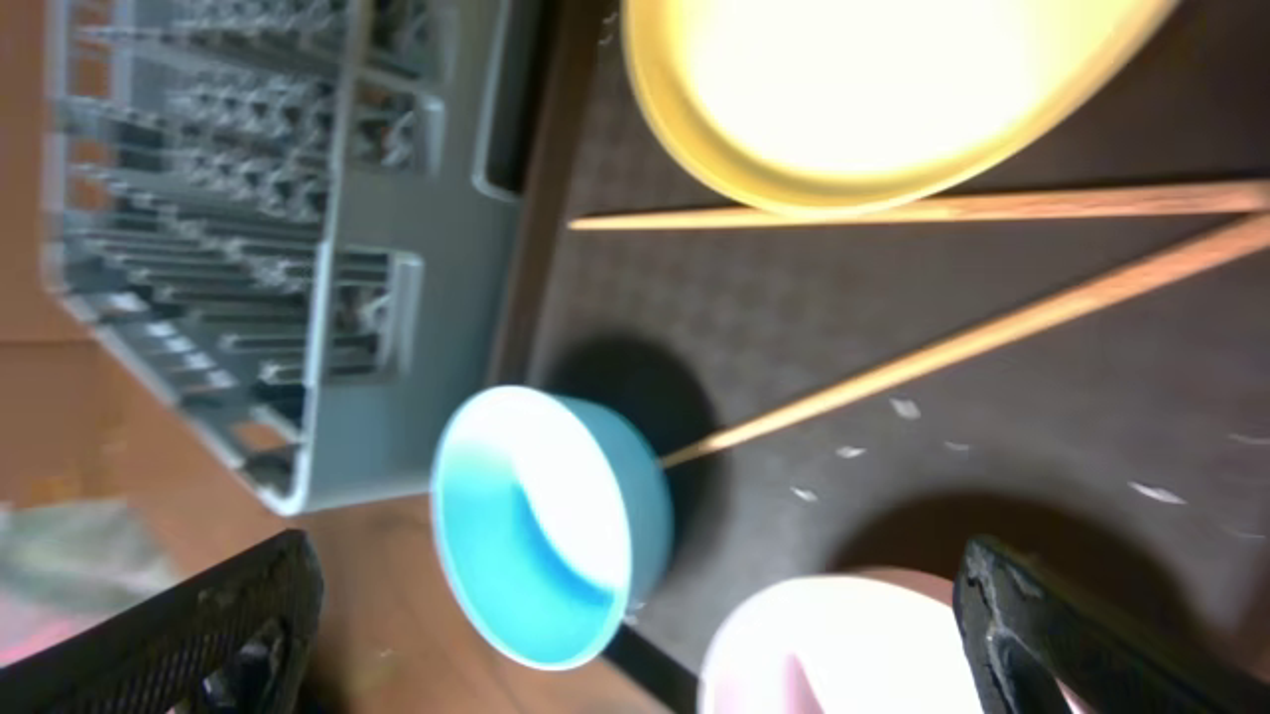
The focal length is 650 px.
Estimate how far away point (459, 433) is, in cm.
29.8
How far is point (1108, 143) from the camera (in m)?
0.18
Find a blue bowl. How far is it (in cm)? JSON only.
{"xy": [552, 526], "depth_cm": 32.4}
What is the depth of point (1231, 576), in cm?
17.0
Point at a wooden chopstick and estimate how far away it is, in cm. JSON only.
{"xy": [1227, 197], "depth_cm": 16.6}
